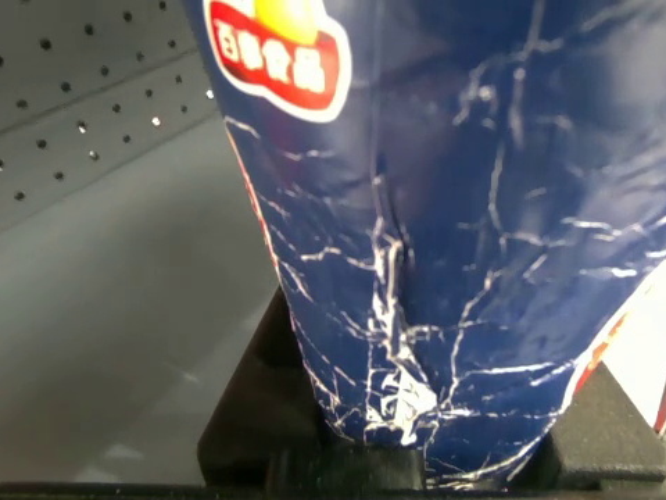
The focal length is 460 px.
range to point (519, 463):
7 cm
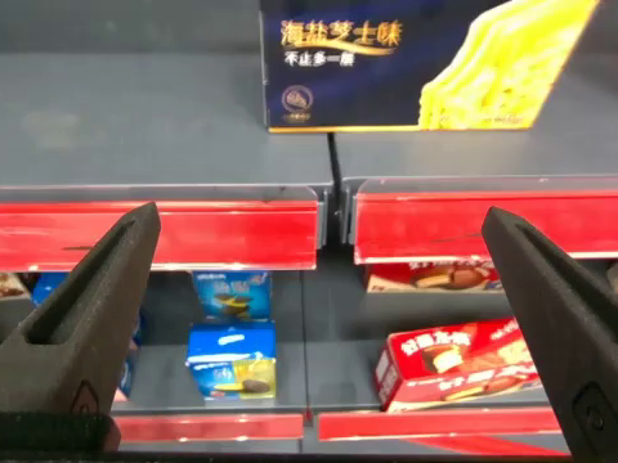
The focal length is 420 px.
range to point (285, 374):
58 cm
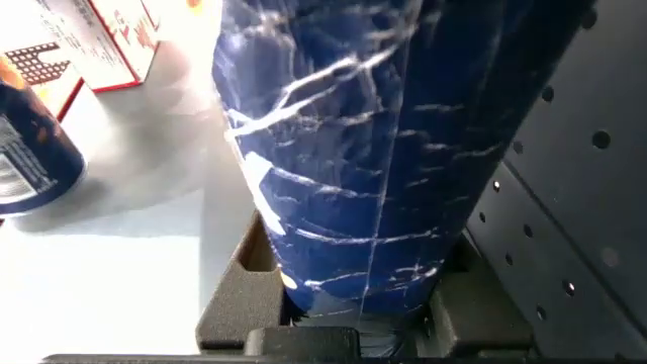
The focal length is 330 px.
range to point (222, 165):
24 cm
